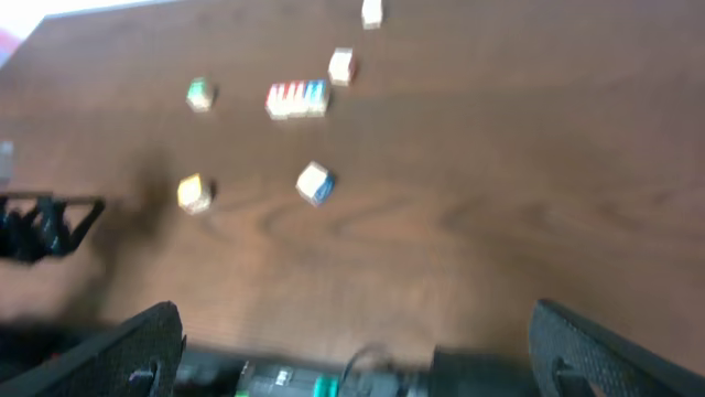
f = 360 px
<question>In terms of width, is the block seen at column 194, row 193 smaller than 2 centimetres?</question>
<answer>nope</answer>
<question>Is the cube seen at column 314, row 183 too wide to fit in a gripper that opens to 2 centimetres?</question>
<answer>yep</answer>
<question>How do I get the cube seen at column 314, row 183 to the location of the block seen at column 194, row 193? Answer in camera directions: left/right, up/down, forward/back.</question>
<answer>left: 16.9 centimetres, then down: 1.2 centimetres, then forward: 3.4 centimetres</answer>
